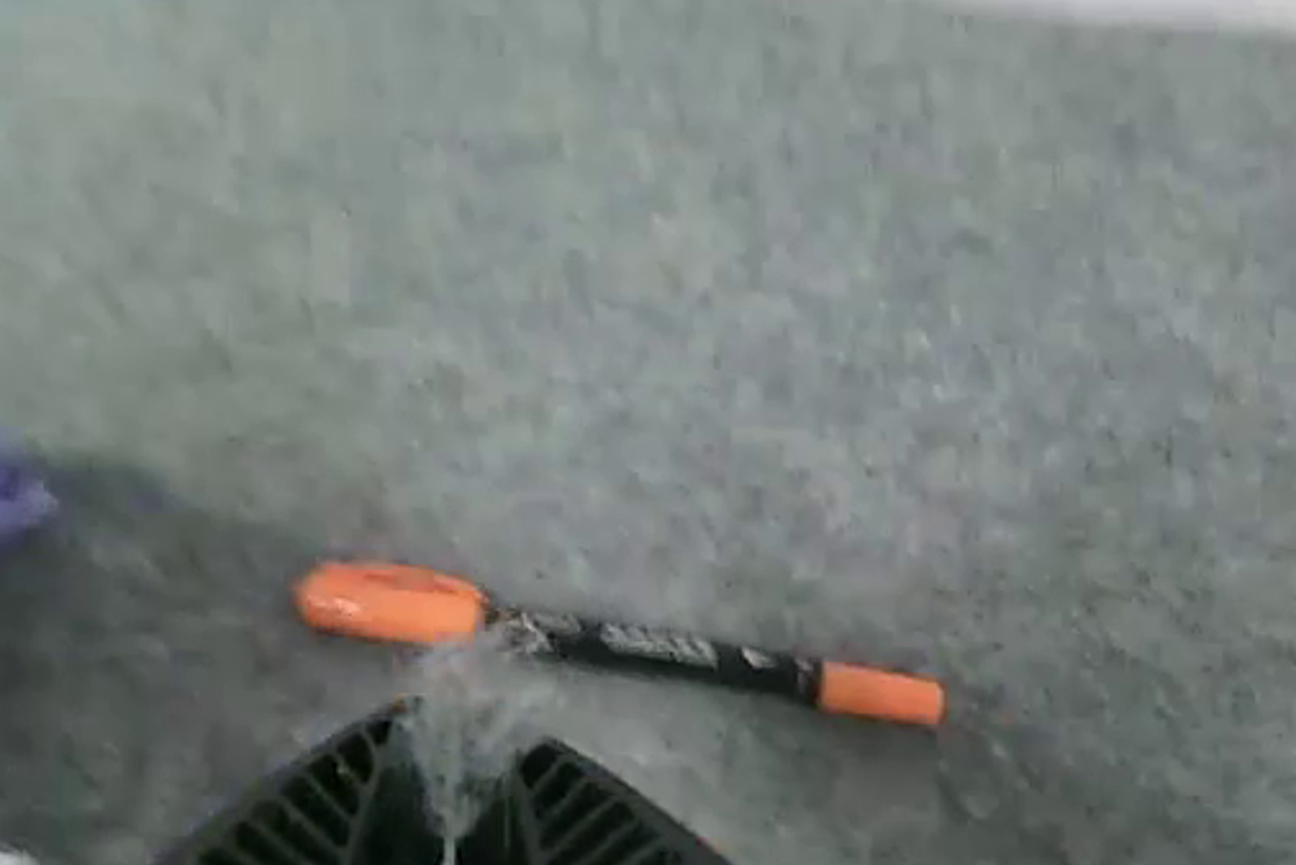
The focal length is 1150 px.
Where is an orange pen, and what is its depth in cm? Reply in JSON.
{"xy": [358, 599], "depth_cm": 25.9}
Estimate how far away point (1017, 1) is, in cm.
35.8
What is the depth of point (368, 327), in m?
0.305
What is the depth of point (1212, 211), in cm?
32.0
